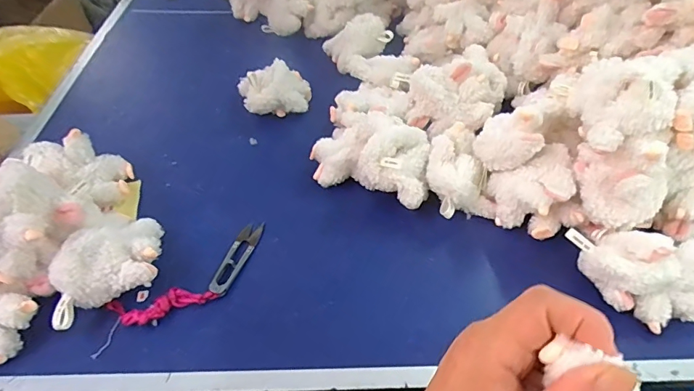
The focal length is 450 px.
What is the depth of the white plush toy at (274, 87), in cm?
68.3
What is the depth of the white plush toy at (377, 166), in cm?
56.5
